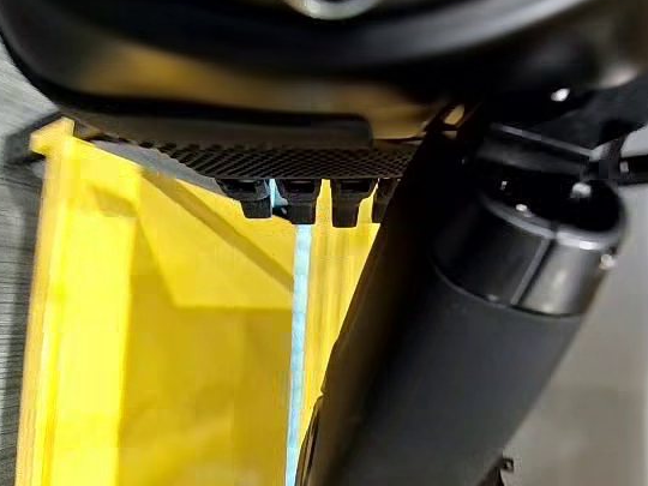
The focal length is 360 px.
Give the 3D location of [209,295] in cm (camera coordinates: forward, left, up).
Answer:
(59.0, 18.6, -8.6)

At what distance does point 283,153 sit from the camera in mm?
81

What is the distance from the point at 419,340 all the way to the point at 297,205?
0.355 ft

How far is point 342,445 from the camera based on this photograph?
0.077 m

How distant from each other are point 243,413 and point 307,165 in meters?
0.659

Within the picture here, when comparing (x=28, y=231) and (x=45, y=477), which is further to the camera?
(x=28, y=231)

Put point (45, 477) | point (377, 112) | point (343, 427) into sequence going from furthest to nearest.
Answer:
1. point (45, 477)
2. point (343, 427)
3. point (377, 112)

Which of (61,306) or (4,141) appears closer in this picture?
(61,306)

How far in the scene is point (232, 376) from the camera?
625mm

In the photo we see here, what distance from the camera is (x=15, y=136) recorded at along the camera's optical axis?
533mm

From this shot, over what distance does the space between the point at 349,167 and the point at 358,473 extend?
0.229 feet

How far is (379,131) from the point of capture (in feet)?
0.201

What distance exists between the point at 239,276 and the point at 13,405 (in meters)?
0.377

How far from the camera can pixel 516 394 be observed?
6.2cm

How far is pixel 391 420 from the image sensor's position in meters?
0.069

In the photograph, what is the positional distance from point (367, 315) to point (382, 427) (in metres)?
0.023

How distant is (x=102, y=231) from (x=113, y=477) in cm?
32.0

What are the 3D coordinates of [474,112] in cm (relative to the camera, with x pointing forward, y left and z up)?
(5.3, -2.2, 1.9)

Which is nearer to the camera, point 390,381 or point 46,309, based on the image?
point 390,381

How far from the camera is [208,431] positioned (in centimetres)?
58.7

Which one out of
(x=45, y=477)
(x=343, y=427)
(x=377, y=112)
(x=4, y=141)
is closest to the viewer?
(x=377, y=112)

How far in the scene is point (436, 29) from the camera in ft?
0.142

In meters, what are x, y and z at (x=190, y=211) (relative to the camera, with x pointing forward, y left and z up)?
(0.559, 0.205, 0.048)
